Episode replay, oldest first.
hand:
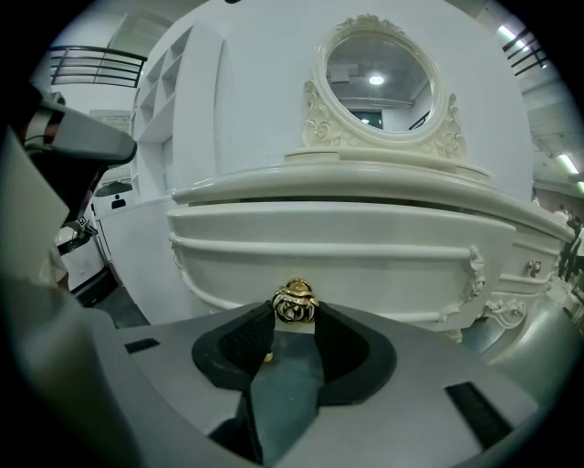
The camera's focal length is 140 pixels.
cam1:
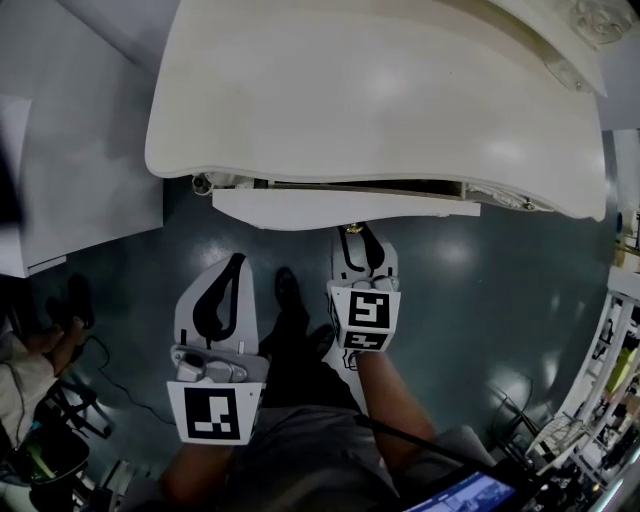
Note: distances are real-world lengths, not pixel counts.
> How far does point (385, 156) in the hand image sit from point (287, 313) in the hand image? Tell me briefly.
Best guess: 45 cm.
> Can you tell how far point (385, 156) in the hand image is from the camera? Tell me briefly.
Maybe 32 cm.
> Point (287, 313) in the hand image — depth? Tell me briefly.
Close to 9 cm.
